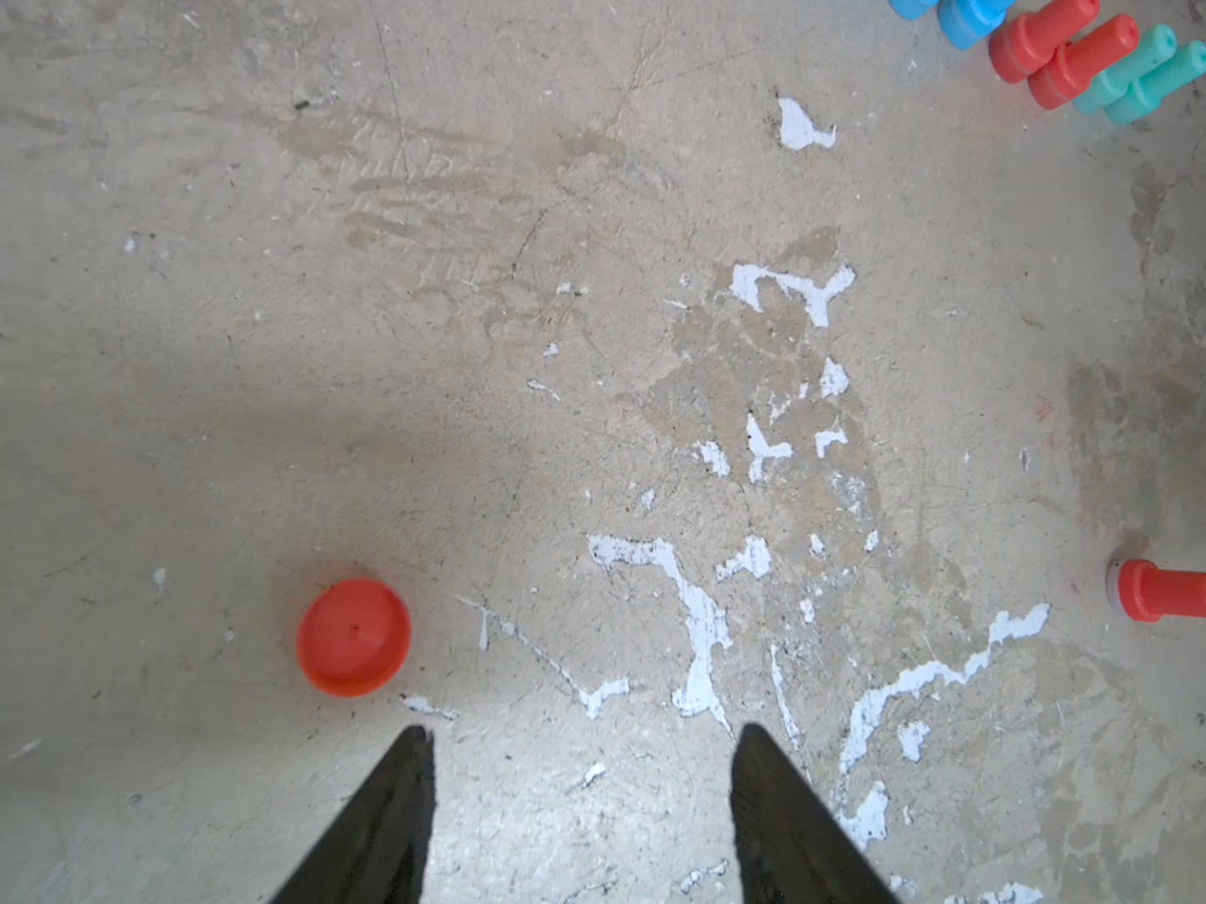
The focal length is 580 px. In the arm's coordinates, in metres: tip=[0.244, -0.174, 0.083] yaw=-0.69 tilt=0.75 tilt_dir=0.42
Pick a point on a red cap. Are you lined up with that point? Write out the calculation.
Red cap: at (357, 625)
Going straight down, the gripper lands at: (490, 676)
Gap right in the picture: about -0.036 m
Gap up in the picture: about 0.015 m
Picture right, in the arm's axes = (cos(yaw), sin(yaw)) = (cos(-0.69), sin(-0.69)) = (0.771, -0.637)
Picture up, in the arm's axes = (-sin(yaw), cos(yaw)) = (0.637, 0.771)
Move = gap right * picture right + gap up * picture up = -0.036 * (0.771, -0.637) + 0.015 * (0.637, 0.771) = (-0.018, 0.034) m
Target = tip + move = (0.244, -0.174) + (-0.018, 0.034) = (0.226, -0.140) m
Length of the move = sqrt((-0.018)^2 + 0.034^2) = 0.038 m
Lined up (within 0.02 m)? 0.038 >= 0.02, so no
